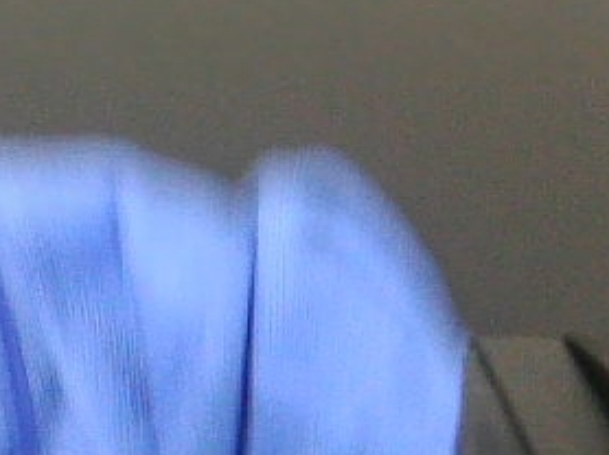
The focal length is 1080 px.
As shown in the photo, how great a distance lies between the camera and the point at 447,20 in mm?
343

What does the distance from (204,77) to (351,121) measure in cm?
4.6

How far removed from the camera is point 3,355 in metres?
0.245

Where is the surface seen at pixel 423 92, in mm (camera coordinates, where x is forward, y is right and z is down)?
(327, 35, -40)

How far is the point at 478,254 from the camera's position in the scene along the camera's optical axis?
0.994 feet

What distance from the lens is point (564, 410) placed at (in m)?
0.100

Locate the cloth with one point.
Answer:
[171,449]

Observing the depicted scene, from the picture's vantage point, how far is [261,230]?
249mm

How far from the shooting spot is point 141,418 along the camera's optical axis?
0.793ft

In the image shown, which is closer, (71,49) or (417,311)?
(417,311)

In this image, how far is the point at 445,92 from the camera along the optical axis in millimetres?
328

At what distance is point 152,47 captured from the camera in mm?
331

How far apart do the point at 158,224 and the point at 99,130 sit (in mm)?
77

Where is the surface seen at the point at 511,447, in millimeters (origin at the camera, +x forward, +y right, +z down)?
(98, 17, 19)

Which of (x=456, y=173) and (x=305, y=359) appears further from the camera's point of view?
(x=456, y=173)

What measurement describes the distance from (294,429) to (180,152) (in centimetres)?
10.4

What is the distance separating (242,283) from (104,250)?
0.107ft
